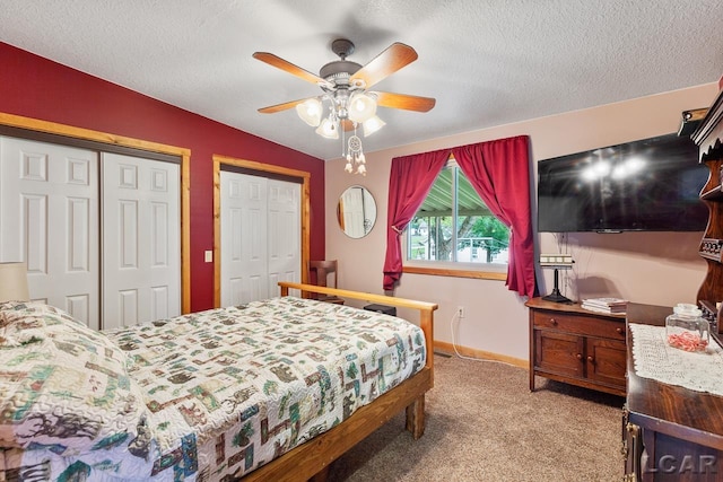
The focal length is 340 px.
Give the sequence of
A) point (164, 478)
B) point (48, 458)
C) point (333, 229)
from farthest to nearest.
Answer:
point (333, 229), point (164, 478), point (48, 458)

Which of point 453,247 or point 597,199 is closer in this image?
point 597,199

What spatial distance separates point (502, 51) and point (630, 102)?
4.47 ft

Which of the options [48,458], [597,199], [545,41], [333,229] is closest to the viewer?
[48,458]

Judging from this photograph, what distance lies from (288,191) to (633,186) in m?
3.47

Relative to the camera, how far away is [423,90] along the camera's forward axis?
2.70m

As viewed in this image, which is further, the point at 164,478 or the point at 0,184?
the point at 0,184

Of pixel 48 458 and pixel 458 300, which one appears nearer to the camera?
pixel 48 458

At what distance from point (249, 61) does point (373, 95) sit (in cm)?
105

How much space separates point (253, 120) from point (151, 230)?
147 centimetres

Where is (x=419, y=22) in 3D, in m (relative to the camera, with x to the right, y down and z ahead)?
(0.32, -1.22, 1.91)

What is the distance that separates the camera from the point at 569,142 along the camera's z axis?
118 inches

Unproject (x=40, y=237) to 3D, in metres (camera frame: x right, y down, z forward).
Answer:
(-2.40, -0.03, 2.56)

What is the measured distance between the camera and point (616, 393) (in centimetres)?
235

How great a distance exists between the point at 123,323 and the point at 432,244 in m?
3.17

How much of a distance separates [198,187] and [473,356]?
3.32 meters

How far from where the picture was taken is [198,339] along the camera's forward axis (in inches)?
77.4

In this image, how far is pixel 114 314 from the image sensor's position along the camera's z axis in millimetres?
2945

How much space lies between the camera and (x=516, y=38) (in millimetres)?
2029

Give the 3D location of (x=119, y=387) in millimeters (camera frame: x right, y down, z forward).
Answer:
(-746, 452, 1058)

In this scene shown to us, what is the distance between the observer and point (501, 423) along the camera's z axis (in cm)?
231

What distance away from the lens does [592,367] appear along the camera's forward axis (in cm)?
246

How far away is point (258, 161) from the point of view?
13.1 feet
